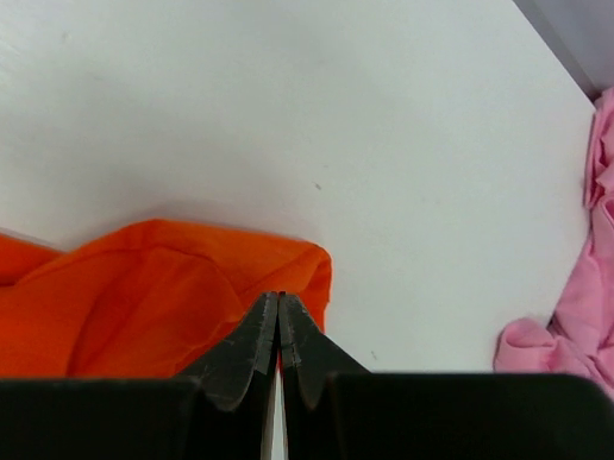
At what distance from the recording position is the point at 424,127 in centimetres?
28.7

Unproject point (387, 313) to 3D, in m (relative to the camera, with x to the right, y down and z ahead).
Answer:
(0.051, 0.053, 0.302)

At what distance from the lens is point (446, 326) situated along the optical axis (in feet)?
1.106

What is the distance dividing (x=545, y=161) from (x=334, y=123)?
0.196 metres

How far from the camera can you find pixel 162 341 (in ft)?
0.602

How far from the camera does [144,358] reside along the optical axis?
0.181 metres

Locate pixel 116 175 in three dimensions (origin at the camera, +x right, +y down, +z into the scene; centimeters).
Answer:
(-8.2, -2.3, 19.5)

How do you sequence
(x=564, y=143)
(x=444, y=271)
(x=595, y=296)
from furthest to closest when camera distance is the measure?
1. (x=595, y=296)
2. (x=564, y=143)
3. (x=444, y=271)

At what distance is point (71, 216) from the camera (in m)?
0.189

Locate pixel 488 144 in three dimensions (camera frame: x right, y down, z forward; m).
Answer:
(0.121, -0.057, 0.322)

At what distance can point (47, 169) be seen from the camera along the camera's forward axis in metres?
0.180

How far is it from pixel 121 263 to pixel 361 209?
0.455 ft

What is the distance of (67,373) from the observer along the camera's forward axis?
0.178m

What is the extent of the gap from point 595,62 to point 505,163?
12.0cm

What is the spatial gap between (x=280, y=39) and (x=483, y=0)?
14.6 centimetres

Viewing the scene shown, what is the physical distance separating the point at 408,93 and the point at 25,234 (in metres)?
0.212

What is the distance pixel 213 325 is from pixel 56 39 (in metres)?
0.127

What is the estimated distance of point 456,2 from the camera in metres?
0.280

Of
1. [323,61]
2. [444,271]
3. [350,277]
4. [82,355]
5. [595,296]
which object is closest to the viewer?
[82,355]

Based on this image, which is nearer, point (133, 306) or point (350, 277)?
point (133, 306)

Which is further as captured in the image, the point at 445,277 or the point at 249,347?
the point at 445,277

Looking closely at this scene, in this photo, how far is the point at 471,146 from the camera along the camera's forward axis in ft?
1.028
